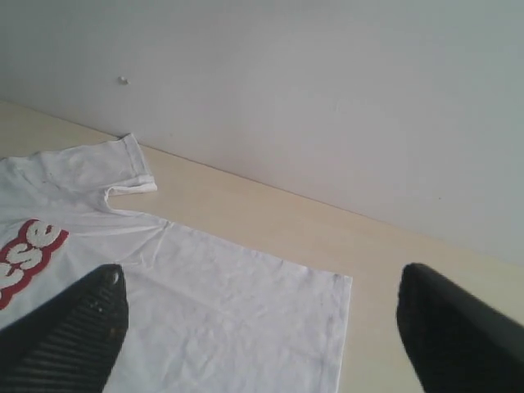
Exercise: find the lateral displacement from the fingertips to the white T-shirt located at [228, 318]. (Unit: mm) No need to be exact.
Answer: left by 40
What's the approach distance from the fingertips to the white T-shirt, in mm? No need to be exact. Digits only.
Answer: 322
In the gripper's own coordinates, how far up or down is the white T-shirt from its approach axis, in mm? No need to be exact.
Answer: down by 271
